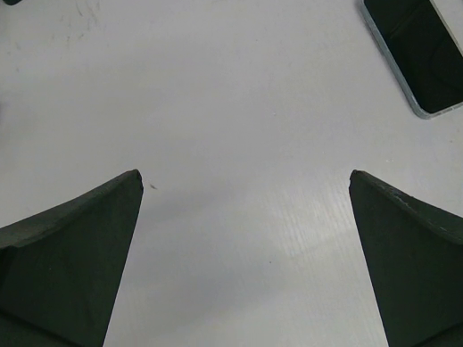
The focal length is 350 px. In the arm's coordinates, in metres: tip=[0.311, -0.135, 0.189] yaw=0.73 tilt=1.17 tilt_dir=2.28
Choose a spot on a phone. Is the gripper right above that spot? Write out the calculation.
Phone: pixel (438, 81)
Where the gripper would land: (241, 210)
Error right in the image ≈ 0.198 m
Error up in the image ≈ 0.126 m
Image right, in the arm's axes = (cos(yaw), sin(yaw)) = (cos(0.73), sin(0.73)) = (0.745, 0.667)
Image up, in the arm's axes = (-sin(yaw), cos(yaw)) = (-0.667, 0.745)
Move = error right × image right + error up × image up = 0.198 × (0.745, 0.667) + 0.126 × (-0.667, 0.745) = (0.063, 0.226) m
Goal = tip + move = (0.311, -0.135) + (0.063, 0.226) = (0.374, 0.091) m
Length of the move = √(0.063² + 0.226²) = 0.235 m
Lined up (within 0.02 m)? 0.235 ≥ 0.02, so no
